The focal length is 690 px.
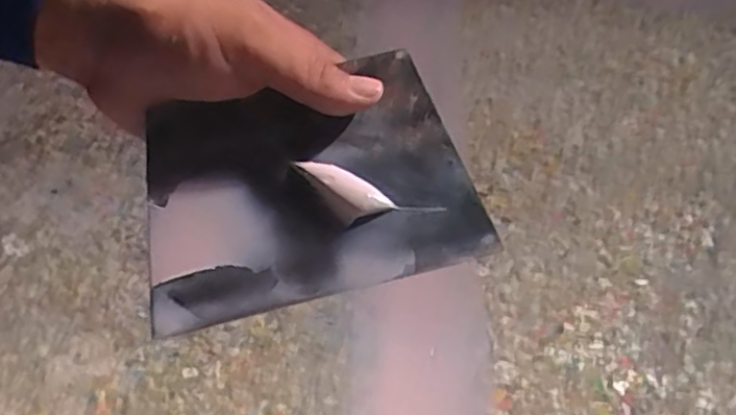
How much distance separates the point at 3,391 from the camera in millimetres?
512

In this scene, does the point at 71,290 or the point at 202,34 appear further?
the point at 71,290

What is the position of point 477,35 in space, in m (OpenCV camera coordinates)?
(0.132, -0.206, 0.831)

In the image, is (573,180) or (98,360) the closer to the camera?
(98,360)

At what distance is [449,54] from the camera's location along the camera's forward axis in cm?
77.6

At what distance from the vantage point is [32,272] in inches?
22.80

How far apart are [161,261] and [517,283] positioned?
0.39 m

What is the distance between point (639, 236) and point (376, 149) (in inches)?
16.77

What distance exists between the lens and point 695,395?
21.59 inches

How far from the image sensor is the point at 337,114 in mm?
296

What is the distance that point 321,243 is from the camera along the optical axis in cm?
29.8

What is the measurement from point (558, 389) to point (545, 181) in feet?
0.73

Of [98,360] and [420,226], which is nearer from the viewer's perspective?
[420,226]

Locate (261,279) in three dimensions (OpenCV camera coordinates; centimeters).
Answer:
(-4.6, 3.1, 29.5)

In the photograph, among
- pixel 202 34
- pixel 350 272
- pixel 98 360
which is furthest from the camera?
pixel 98 360

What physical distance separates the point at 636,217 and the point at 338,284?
452 millimetres

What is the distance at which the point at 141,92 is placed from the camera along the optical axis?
0.29m

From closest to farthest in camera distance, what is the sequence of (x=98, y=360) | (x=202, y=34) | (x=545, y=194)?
1. (x=202, y=34)
2. (x=98, y=360)
3. (x=545, y=194)

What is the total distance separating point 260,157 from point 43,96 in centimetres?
51.6

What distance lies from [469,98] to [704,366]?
0.35 metres

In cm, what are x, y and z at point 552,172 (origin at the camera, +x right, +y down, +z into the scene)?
(18.5, -3.5, 69.6)

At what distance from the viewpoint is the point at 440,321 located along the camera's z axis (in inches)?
22.94

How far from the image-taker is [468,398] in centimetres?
53.2
